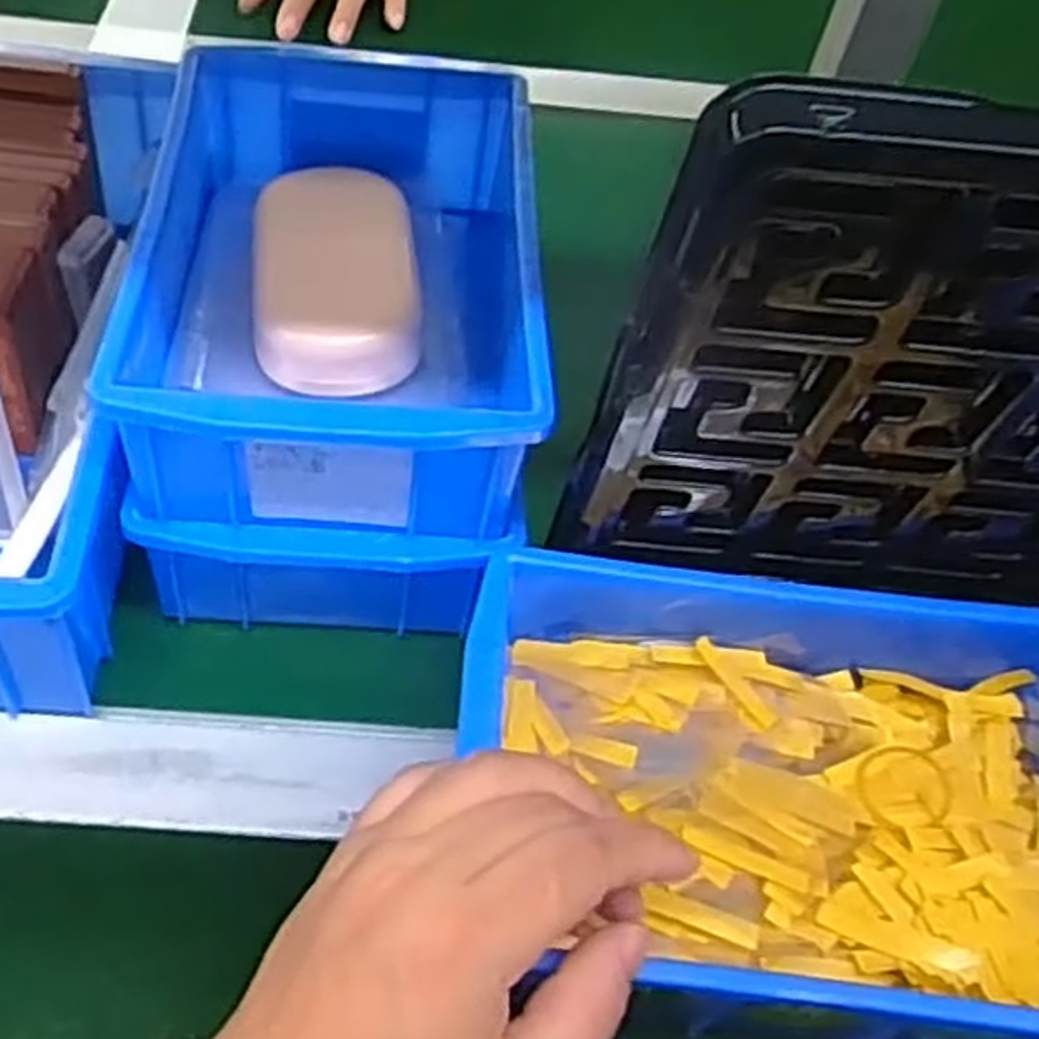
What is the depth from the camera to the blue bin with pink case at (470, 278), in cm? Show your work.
Edge pixels: (314, 48), (314, 527)
Actual size across the view ≈ 16.7 cm
Size in the image = 527 − 48 = 479 px
Focal length ≈ 1130 px
Distance from the camera = focal length × actual size / size in the image = 1130 × 16.7 / 479 = 39.4 cm
